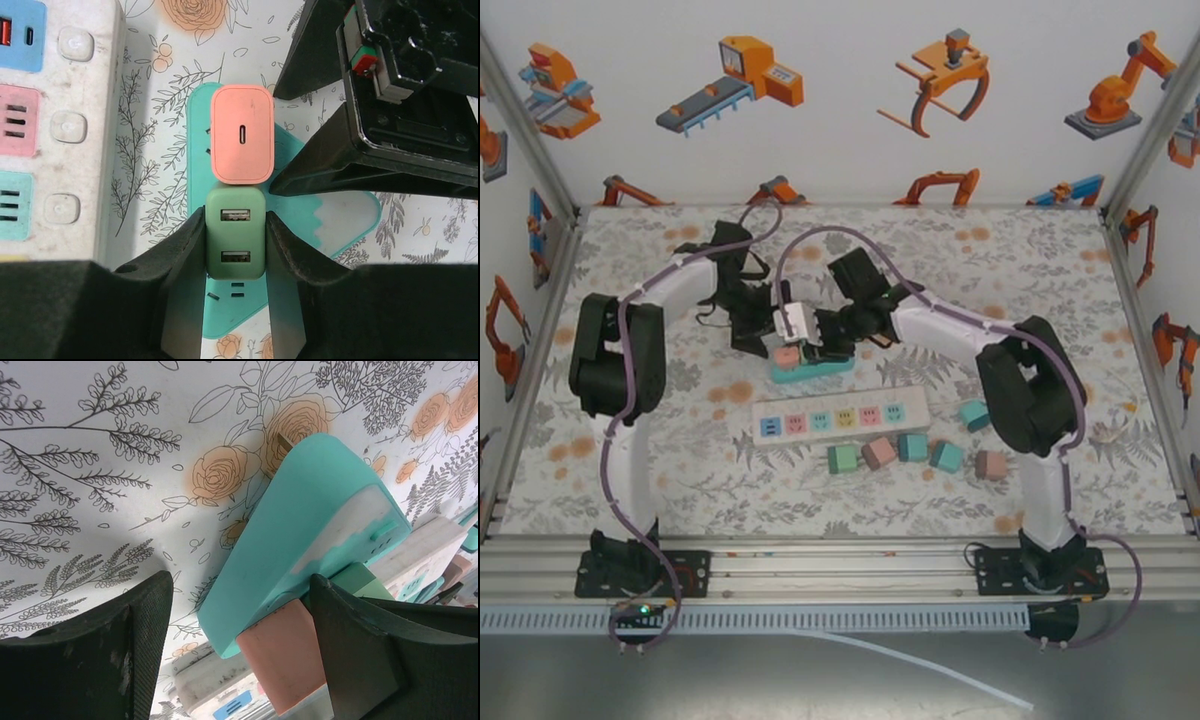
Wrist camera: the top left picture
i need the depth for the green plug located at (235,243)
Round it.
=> 13cm
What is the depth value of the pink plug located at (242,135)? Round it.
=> 13cm
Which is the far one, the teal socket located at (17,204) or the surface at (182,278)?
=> the teal socket located at (17,204)
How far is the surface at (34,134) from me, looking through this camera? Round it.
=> 15cm
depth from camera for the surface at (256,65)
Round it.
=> 20cm
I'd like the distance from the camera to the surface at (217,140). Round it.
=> 13cm
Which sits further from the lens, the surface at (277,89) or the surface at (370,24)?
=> the surface at (277,89)
